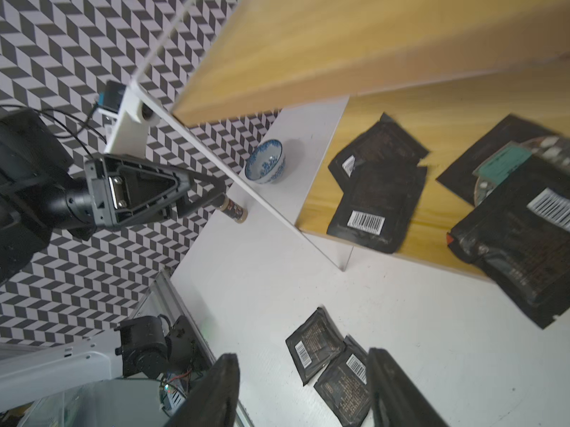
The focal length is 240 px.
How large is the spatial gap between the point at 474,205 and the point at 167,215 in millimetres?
285

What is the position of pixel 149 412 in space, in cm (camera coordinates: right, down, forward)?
(-28.3, 38.7, 48.1)

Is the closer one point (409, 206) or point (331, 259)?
point (409, 206)

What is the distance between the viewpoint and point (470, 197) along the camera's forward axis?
0.19m

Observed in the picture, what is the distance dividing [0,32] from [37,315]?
53.0 centimetres

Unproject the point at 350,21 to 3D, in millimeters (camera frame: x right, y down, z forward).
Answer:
(23, -64, 87)

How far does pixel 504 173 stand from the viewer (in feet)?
0.61

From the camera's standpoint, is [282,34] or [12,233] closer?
[282,34]

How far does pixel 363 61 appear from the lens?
0.244ft

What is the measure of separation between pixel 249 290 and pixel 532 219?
0.43 m

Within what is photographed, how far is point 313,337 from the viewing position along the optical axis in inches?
14.75

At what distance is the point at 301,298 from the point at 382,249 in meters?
0.24

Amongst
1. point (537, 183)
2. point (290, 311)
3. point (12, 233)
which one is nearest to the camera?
point (537, 183)

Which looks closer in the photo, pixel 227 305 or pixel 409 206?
pixel 409 206

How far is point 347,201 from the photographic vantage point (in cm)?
24.9

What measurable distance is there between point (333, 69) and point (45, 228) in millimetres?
348

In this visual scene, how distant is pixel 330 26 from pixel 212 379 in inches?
4.87

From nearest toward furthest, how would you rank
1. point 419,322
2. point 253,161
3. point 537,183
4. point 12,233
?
point 537,183
point 12,233
point 419,322
point 253,161

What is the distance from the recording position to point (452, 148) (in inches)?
8.61

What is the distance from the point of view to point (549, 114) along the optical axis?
189 millimetres

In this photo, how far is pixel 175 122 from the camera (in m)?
0.16

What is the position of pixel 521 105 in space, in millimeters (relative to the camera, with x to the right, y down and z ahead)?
(197, -85, 203)

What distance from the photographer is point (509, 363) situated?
253mm
